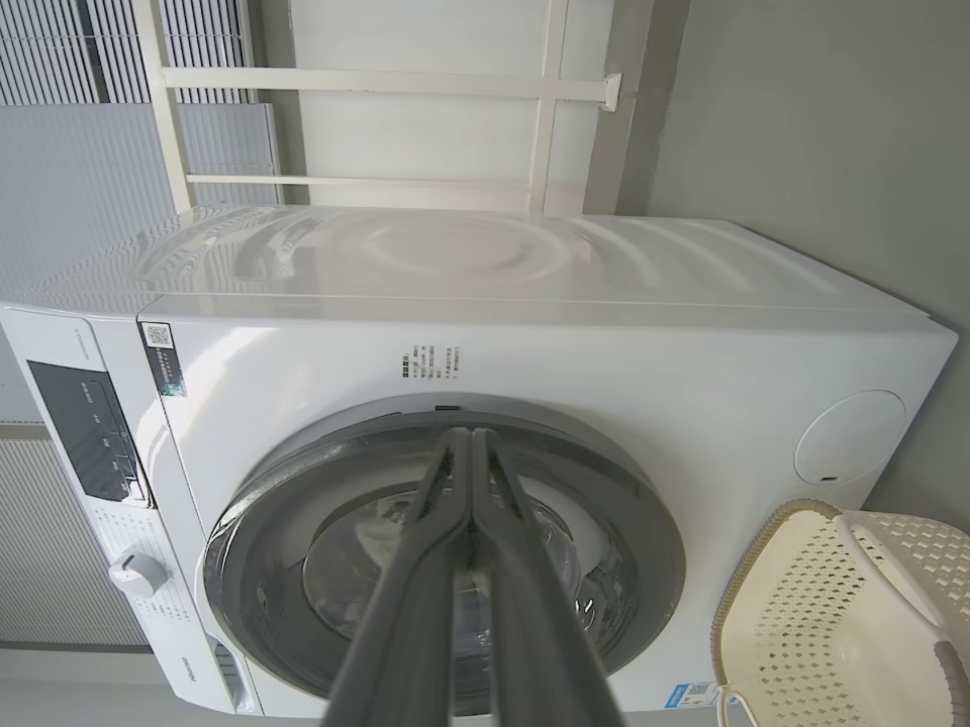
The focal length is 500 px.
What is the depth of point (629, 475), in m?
0.39
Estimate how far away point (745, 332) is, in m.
0.39
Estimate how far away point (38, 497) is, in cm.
149.2
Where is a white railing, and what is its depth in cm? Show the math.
Position in the image: (544, 87)
Edge pixels: (153, 106), (615, 106)
Apparent span = 615 - 153 = 462 px
Real span ~ 92.0 cm
Depth = focal length * real span / apparent span = 500 * 92.0 / 462 = 99.6 cm
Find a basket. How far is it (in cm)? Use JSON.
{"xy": [881, 627], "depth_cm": 48.0}
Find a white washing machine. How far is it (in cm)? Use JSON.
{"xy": [261, 351], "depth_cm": 38.8}
